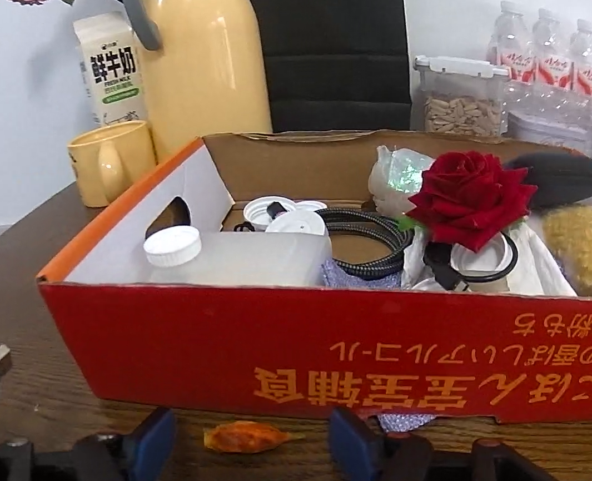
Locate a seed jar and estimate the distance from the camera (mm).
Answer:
(461, 101), 459 mm

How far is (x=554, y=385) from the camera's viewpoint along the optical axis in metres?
0.134

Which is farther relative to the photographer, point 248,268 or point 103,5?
point 103,5

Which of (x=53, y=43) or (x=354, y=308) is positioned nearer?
(x=354, y=308)

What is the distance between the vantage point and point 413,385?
0.143m

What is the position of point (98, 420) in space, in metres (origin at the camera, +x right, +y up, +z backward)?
(-0.093, -0.082, -0.165)

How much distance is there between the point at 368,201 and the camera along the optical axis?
34.3cm

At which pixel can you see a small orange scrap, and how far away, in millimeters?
(244,437), 144 millimeters

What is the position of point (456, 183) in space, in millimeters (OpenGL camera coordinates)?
(73, 28, -178)

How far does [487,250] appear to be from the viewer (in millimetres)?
178

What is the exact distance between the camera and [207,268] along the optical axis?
0.189 meters

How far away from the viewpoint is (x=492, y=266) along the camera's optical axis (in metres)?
0.175

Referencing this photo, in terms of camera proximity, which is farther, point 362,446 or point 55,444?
point 55,444

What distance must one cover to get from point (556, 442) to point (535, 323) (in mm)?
69

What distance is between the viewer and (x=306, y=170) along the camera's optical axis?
338mm

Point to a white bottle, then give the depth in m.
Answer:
(230, 254), 0.200 m

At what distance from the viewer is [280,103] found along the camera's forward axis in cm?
52.8

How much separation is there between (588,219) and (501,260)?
7.1cm

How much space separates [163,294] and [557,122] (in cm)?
54.7

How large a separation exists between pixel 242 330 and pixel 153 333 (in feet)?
0.116
